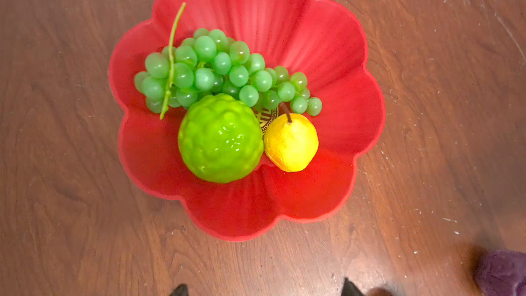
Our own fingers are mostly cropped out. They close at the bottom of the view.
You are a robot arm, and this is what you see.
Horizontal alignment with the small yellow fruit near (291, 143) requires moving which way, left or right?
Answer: right
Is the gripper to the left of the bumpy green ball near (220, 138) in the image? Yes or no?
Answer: no
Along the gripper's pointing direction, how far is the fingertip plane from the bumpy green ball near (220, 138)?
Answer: 10.8 cm
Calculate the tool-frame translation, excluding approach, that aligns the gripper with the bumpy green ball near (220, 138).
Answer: left by 3.6 cm and up by 2.6 cm
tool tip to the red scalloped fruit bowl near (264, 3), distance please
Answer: 27.0 cm
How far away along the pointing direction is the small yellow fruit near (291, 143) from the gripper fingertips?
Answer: 12.8 cm
